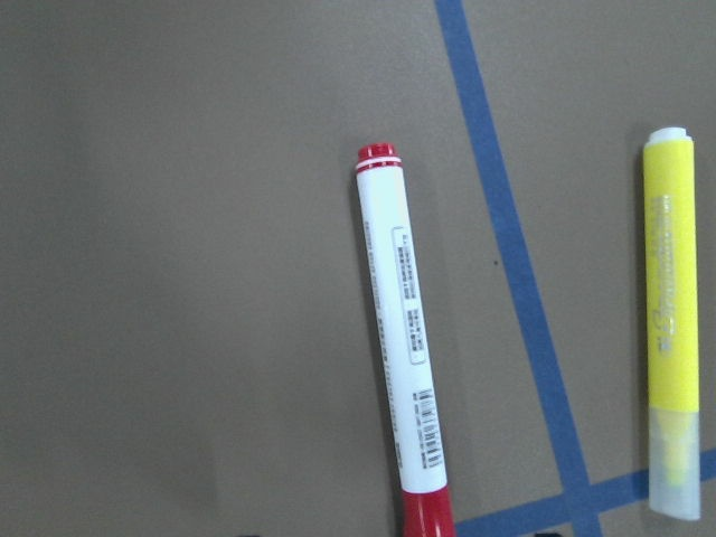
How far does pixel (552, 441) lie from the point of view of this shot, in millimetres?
Maybe 175 mm.

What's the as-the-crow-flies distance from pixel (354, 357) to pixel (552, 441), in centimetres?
Around 7.3 cm.

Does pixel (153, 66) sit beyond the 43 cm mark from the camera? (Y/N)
N

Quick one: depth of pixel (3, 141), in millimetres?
Approximately 170 mm.

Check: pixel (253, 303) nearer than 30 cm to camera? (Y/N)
Y

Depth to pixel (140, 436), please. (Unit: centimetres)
The camera is 16.8 cm from pixel (140, 436).

